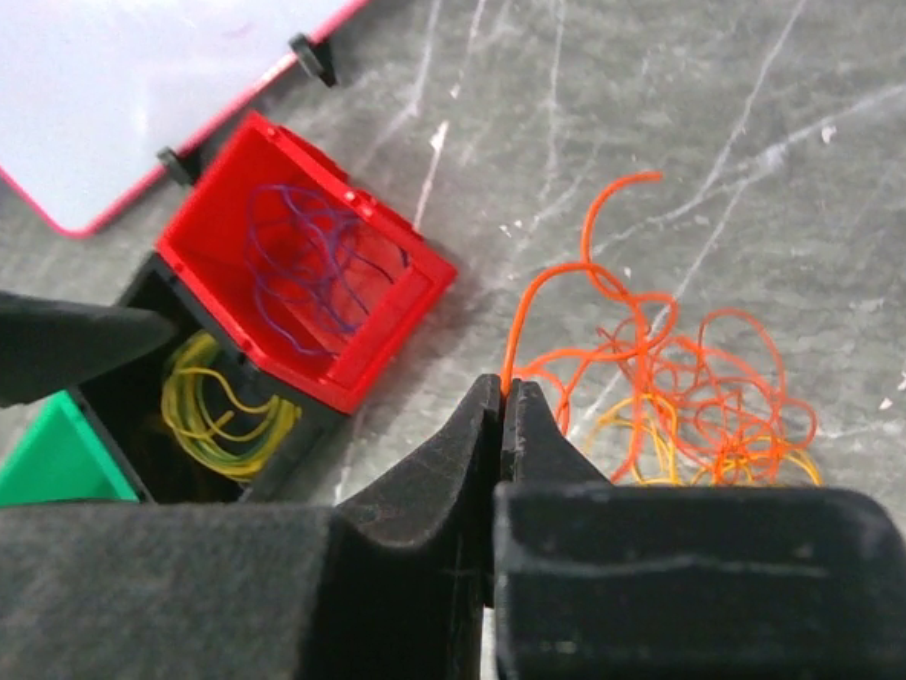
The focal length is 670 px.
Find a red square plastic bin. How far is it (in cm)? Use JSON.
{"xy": [316, 274], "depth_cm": 50.2}
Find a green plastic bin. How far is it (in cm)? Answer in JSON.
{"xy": [58, 466], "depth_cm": 49.9}
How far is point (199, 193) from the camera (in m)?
0.457
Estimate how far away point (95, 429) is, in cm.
45.0
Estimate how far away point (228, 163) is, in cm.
45.6
